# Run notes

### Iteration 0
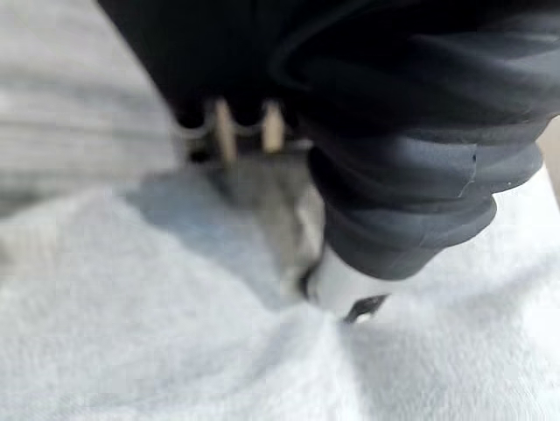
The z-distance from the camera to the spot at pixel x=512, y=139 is 5.5 centimetres.
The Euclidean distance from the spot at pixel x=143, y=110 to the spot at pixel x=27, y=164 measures 6.1 centimetres.
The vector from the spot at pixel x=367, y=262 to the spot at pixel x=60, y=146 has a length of 15.6 centimetres.

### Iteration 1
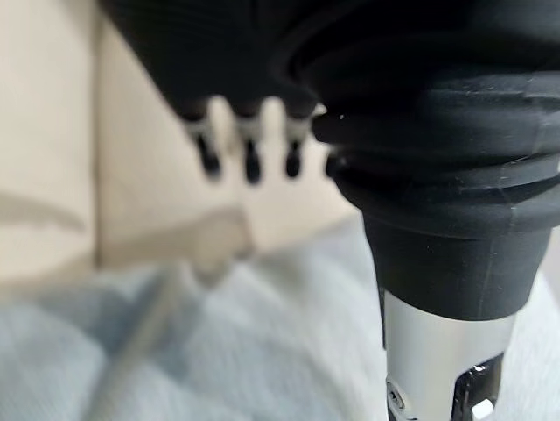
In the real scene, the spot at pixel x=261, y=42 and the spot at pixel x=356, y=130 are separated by 3.1 centimetres, point to point.
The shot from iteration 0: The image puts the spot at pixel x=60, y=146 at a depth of 13.7 centimetres.
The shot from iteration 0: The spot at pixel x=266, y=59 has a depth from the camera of 7.7 centimetres.
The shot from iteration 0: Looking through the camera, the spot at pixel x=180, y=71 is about 8.8 centimetres away.
